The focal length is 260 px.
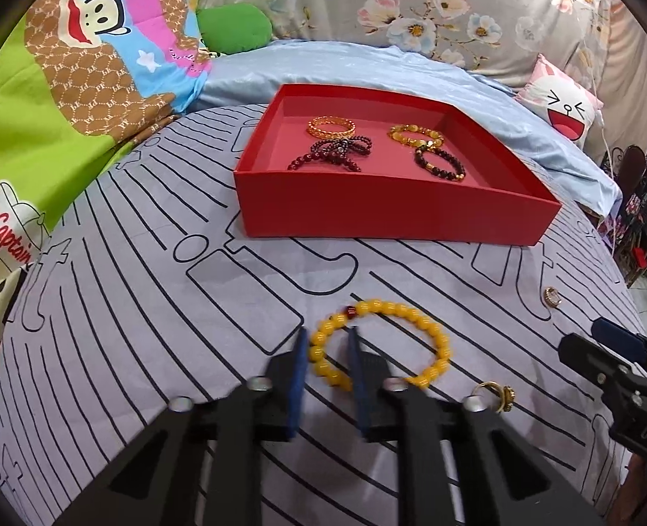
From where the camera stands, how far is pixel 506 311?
0.465 ft

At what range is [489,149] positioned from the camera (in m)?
0.230

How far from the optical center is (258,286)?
0.145 m

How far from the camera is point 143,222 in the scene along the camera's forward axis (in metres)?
0.173

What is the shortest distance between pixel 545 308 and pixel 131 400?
0.892 feet

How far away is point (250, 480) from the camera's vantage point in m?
0.042

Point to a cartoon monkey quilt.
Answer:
(70, 94)

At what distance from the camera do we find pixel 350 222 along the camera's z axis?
0.523ft

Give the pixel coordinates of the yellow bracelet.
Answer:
(417, 317)

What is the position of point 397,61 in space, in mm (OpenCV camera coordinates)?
(263, -722, 711)

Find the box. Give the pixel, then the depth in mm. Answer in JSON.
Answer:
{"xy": [391, 210], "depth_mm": 152}

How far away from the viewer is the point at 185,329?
12.5cm

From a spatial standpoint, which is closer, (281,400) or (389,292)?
(281,400)

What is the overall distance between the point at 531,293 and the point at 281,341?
0.587 feet

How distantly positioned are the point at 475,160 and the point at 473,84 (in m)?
0.789

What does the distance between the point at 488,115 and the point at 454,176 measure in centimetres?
32.5

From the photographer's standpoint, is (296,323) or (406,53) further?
(406,53)

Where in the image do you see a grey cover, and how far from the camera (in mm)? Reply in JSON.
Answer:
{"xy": [155, 287], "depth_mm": 139}

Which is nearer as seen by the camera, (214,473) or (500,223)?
(214,473)

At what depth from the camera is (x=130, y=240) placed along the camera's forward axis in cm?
16.0

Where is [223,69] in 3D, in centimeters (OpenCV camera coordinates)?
(-22.2, -42.9, 43.5)
